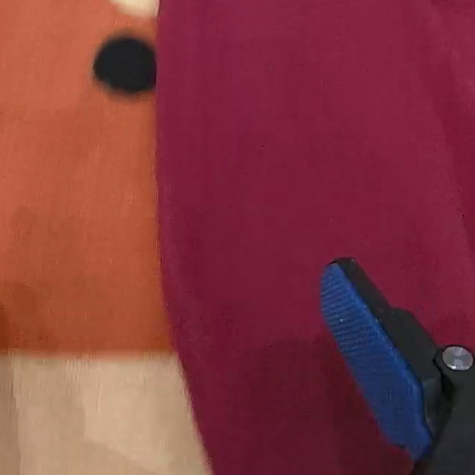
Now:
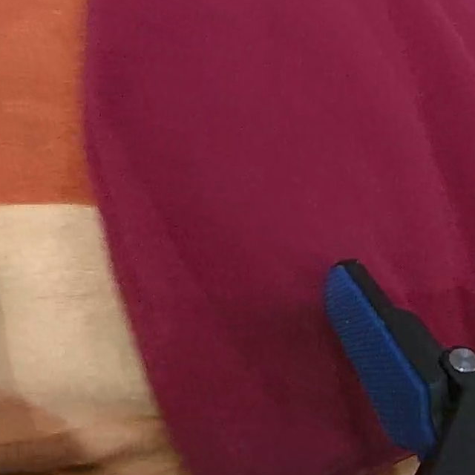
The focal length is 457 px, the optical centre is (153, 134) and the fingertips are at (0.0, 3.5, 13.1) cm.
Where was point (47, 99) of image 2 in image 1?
[120, 243]
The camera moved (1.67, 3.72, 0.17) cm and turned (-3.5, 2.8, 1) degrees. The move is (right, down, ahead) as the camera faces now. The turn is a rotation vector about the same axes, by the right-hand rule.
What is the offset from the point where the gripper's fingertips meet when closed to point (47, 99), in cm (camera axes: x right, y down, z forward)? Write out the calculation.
Match in image 1: (120, 243)
Lens distortion: small
Corrected for the turn = (120, 243) rotated by (3.5, -2.8, -1) degrees = (100, 215)
Parallax in y = 215 - 99 = 116 px
Pixels from centre = 215 - 134 = 81 px
Depth = (focal length * move down - pixels from centre * move ahead) / parallax = (457 * 3.72 - 81 * 0.17) / 116 = (1700.04 - 13.77) / 116 = 1686.27 / 116 = 14.5 cm
Right of the camera = (x - centre x) * depth / focal length = (47 - 153) * 14.5 / 457 = -3.4 cm
Down from the camera = (y - centre y) * depth / focal length = (99 - 134) * 14.5 / 457 = -1.1 cm
Offset = (right, down, depth) - fingertips = (-3.4, -1.1, 14.5) - (0.0, 3.5, 13.1) = (-3.4, -4.6, 1.4) cm
Between the fingers? no
